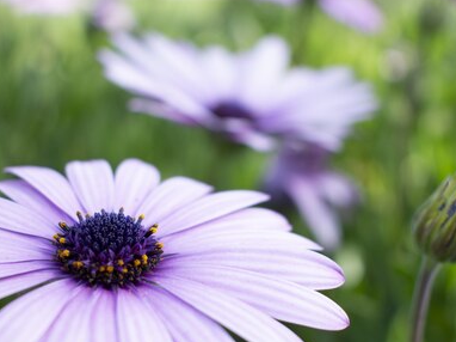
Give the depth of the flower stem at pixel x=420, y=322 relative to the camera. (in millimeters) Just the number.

170

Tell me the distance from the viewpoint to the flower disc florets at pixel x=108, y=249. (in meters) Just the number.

0.161

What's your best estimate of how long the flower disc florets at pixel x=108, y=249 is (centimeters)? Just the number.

1.4

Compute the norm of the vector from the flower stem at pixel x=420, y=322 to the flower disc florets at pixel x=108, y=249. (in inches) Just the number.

1.8

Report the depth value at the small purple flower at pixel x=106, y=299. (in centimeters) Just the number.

15.1

